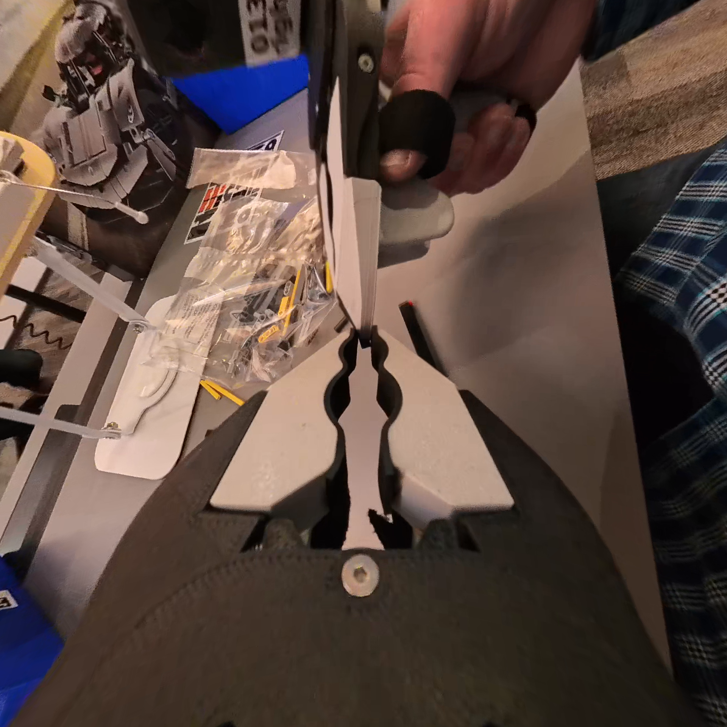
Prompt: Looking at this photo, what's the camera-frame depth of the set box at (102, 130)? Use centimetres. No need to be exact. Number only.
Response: 42

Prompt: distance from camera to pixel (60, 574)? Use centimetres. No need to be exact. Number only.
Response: 33

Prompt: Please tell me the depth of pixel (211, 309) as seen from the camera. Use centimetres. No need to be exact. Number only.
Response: 33

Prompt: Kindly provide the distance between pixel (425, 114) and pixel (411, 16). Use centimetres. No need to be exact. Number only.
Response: 5

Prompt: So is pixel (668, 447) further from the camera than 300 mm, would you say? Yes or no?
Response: no

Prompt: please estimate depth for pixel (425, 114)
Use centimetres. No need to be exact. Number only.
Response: 12

